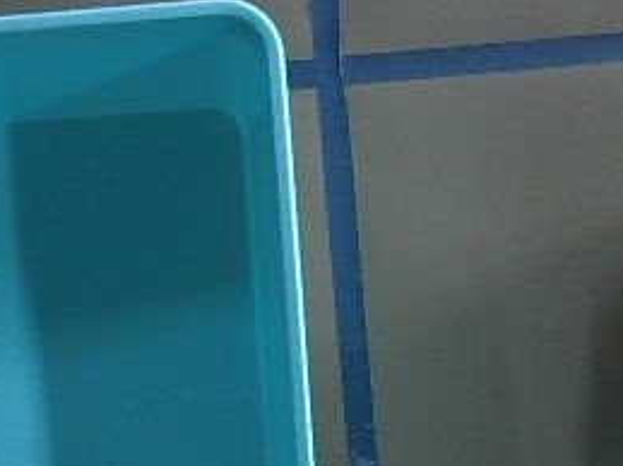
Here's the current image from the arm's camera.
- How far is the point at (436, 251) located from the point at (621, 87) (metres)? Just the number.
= 0.083
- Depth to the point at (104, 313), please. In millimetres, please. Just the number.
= 371
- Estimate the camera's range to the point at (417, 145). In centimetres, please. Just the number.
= 38.1
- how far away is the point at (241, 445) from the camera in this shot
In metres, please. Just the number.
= 0.372
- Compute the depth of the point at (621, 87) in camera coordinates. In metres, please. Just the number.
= 0.386
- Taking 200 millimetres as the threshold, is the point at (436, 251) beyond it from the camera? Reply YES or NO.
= YES.
